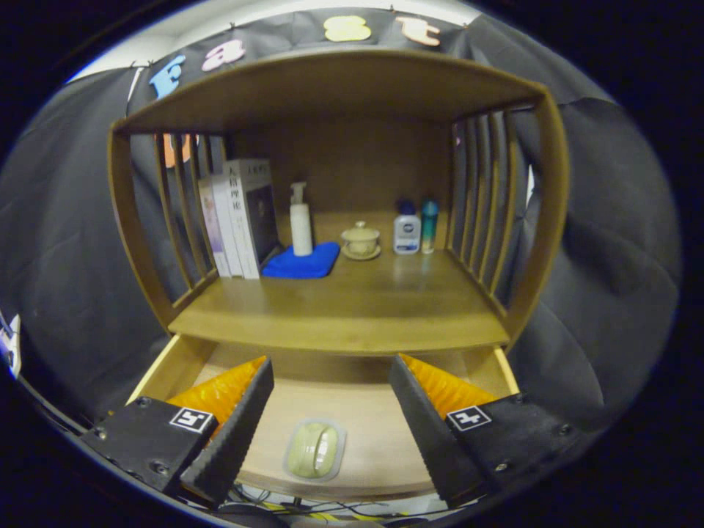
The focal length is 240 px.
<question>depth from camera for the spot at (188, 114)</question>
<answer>21.7 cm</answer>
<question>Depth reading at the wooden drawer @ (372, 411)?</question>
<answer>27.6 cm</answer>
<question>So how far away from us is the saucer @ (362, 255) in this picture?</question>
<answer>51.5 cm</answer>
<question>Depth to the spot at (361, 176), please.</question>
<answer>50.2 cm</answer>
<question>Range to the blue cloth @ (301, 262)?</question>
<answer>49.1 cm</answer>
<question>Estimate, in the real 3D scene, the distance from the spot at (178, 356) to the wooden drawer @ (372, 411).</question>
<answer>32.8 cm</answer>
